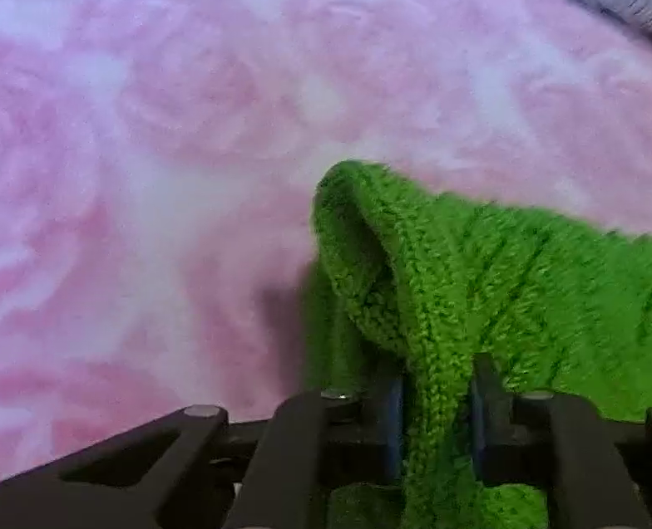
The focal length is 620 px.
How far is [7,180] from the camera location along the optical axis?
18.0 centimetres

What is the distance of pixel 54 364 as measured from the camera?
15.2 centimetres

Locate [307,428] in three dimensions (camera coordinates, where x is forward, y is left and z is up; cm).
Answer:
(9.3, 0.3, -2.5)

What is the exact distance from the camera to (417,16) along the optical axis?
14.79 inches

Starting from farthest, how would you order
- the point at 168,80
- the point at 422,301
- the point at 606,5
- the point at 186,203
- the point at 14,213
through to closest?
the point at 606,5, the point at 168,80, the point at 186,203, the point at 14,213, the point at 422,301

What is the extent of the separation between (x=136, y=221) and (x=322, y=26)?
0.586 ft

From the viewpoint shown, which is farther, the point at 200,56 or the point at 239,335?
the point at 200,56

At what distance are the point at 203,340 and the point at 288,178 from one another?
0.271ft

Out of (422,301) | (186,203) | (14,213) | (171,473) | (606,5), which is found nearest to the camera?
(171,473)

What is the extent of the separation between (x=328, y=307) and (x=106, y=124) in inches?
4.12

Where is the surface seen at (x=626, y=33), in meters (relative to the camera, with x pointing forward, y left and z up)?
(0.553, -0.301, 0.236)

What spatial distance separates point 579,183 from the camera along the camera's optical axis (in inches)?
13.42

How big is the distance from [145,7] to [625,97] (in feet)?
1.257

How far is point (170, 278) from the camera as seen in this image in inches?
7.29

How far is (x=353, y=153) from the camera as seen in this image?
0.871 feet

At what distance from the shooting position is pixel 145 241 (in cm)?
19.0

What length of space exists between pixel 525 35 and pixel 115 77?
325mm

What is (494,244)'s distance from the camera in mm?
186

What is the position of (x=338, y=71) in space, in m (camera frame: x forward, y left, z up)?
(0.300, -0.005, 0.095)

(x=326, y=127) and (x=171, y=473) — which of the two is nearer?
(x=171, y=473)

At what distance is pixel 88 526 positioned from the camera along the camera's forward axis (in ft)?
0.215

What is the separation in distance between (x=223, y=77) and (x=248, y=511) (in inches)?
8.59

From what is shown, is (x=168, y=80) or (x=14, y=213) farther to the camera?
(x=168, y=80)
